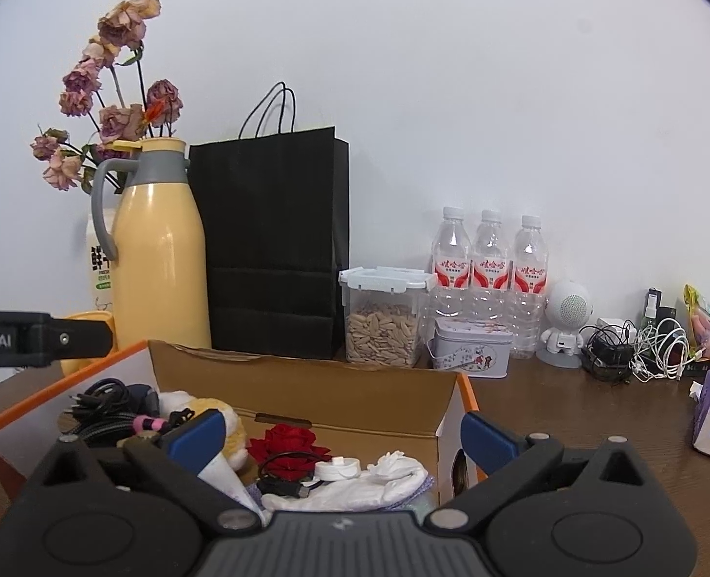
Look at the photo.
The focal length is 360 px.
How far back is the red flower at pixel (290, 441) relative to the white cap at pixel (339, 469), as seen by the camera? Estimated 5.3 cm.
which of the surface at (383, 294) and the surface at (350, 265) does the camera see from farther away I think the surface at (350, 265).
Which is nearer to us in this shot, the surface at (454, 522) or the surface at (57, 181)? The surface at (454, 522).
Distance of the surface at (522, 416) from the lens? 35.2 cm.
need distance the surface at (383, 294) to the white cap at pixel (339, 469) approx 29.4 cm
